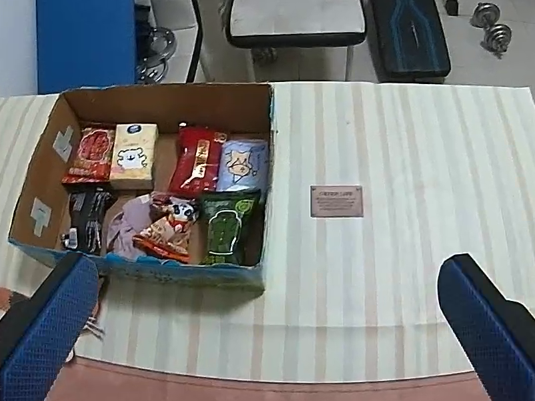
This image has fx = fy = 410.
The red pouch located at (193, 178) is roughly 5.8 cm across.
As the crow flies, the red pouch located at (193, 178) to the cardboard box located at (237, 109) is 11.6 cm.
